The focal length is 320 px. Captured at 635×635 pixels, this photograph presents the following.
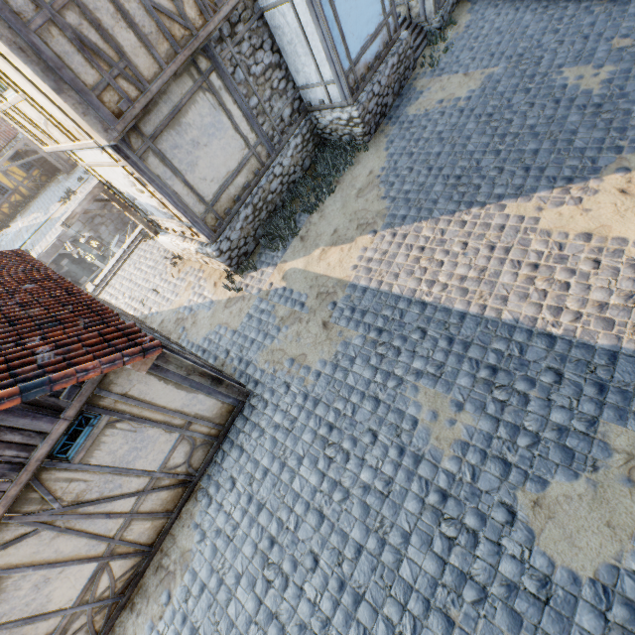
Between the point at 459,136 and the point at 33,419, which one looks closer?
the point at 33,419

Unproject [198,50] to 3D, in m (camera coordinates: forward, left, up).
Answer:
(6.20, 2.32, 5.22)

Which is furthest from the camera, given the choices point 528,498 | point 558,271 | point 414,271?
point 414,271

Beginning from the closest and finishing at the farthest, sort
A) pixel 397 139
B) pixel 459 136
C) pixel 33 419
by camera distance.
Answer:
pixel 33 419 < pixel 459 136 < pixel 397 139

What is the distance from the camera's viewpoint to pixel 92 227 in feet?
58.3

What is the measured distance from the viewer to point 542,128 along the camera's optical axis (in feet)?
21.9

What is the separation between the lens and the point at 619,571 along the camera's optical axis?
3.45 metres

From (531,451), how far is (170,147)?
27.8 feet

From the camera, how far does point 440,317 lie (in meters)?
5.70

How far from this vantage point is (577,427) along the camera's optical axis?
4172 millimetres

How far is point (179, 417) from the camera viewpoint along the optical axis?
5.46 m

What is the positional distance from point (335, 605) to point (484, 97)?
10.8 metres

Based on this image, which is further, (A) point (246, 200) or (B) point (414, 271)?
(A) point (246, 200)

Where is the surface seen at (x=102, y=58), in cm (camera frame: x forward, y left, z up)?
(509, 344, 416)

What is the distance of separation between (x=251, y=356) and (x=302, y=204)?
4.40 meters

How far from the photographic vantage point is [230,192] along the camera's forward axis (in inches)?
321

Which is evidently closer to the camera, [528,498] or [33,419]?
[33,419]

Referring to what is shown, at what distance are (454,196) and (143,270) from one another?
1020 cm

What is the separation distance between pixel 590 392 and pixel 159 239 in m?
10.9

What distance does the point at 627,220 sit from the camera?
5.10 meters

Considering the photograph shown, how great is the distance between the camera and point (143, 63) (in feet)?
18.1

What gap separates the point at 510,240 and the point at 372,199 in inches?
132

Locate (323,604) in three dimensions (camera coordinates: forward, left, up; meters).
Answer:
(4.45, -0.09, -4.03)
